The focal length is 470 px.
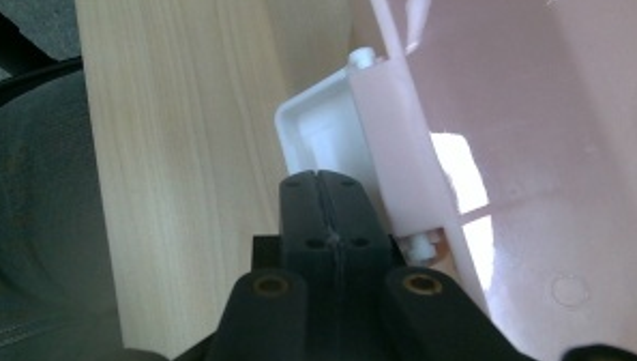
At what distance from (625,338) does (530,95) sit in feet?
0.34

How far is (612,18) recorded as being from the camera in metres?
0.20

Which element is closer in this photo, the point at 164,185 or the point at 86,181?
the point at 164,185

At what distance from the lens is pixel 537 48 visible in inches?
8.18

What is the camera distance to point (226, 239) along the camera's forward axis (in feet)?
0.73

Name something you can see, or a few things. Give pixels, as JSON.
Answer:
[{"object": "white latch", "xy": [327, 123]}]

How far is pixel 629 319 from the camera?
0.19 m

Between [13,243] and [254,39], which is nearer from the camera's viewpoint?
[254,39]

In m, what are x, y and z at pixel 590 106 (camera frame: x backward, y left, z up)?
(-0.202, -0.112, 0.031)

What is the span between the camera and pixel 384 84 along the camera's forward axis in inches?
3.78

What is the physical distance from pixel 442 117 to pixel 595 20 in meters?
0.07

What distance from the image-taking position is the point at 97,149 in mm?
238

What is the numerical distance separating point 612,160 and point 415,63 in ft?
0.29

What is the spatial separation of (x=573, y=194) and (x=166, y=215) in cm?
18.2

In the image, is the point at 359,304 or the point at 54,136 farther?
the point at 54,136

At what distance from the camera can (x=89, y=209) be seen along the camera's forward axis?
312mm

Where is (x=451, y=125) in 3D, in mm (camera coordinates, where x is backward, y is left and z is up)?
(-210, -57, 24)

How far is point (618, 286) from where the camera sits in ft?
0.63
